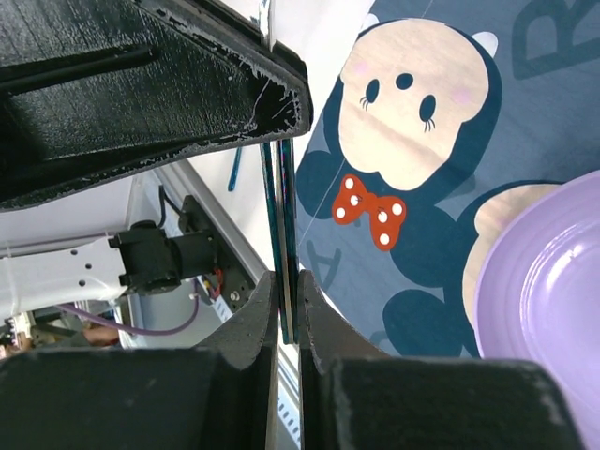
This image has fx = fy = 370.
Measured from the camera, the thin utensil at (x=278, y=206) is 5 inches away.
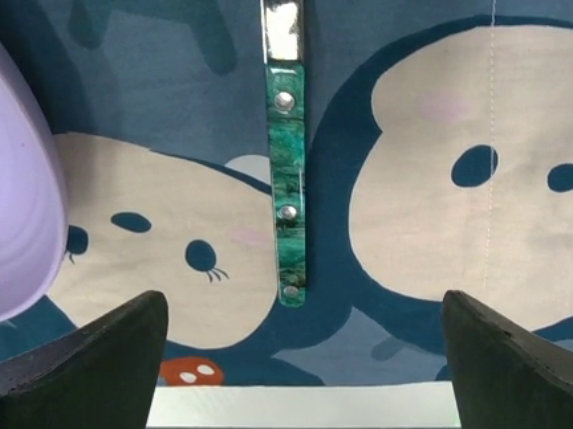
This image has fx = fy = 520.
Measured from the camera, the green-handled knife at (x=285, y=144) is 7 inches away.
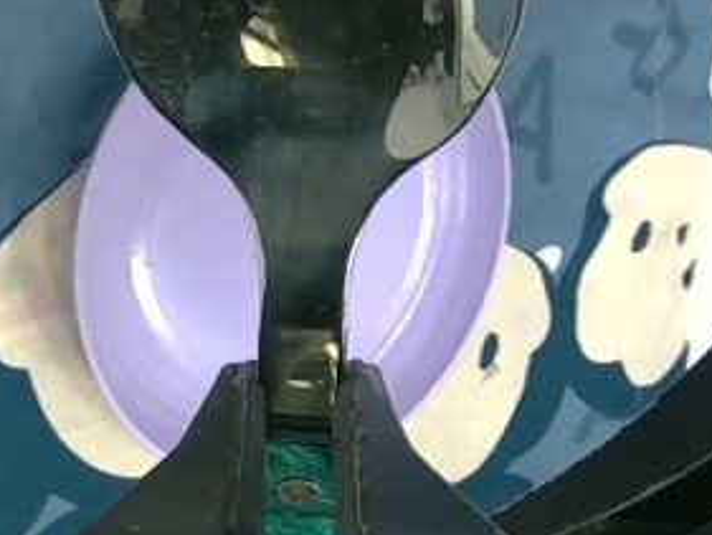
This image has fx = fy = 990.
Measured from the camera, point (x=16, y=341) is 13 inches away.
